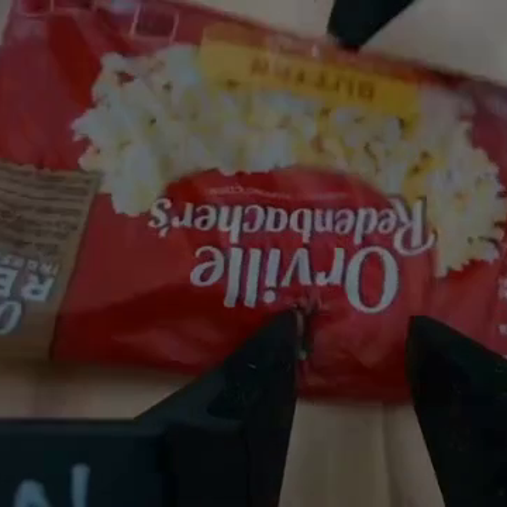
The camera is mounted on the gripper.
Depth of the popcorn bag at <206, 173> from the viewer? Give it in centimetres. Format: JSON
Answer:
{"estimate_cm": 11.4}
Across and up/down, how far is the popcorn bag at <206, 173> from where the TCP is pointing? Give it in centimetres. Format: JSON Positive means right and up.
Answer:
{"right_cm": -3.8, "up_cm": 3.6}
